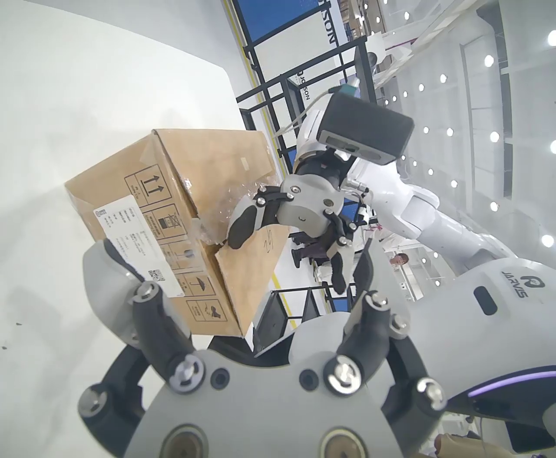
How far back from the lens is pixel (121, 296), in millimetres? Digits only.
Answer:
71
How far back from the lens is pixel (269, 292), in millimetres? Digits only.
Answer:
2032
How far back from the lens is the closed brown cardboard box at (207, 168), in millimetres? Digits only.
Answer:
230
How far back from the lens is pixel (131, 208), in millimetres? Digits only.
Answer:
215
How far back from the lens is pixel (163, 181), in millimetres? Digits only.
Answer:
191
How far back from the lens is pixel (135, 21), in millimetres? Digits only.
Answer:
1155
